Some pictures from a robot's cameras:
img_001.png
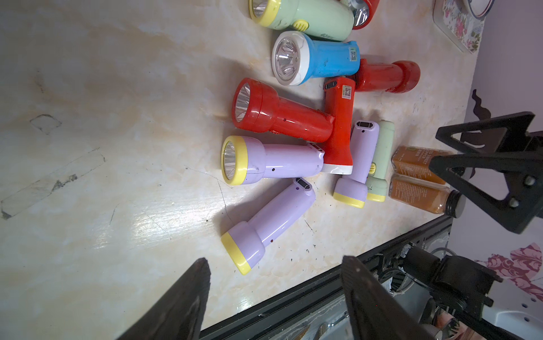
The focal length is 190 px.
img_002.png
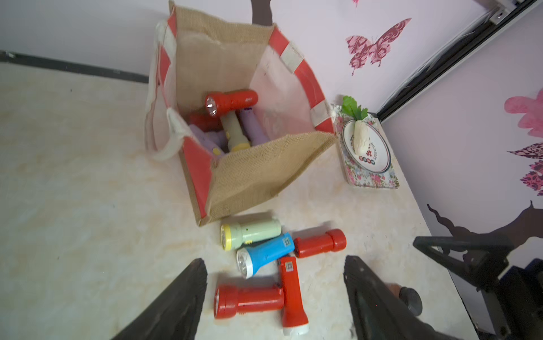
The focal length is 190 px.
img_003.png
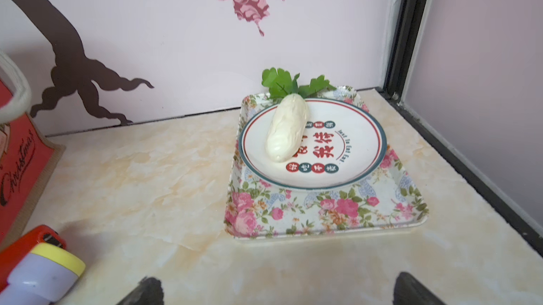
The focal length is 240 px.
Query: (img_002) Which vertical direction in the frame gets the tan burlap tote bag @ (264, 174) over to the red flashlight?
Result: Up.
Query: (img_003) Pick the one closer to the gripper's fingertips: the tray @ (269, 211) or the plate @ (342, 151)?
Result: The tray.
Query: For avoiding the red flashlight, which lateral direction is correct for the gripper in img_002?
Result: Right.
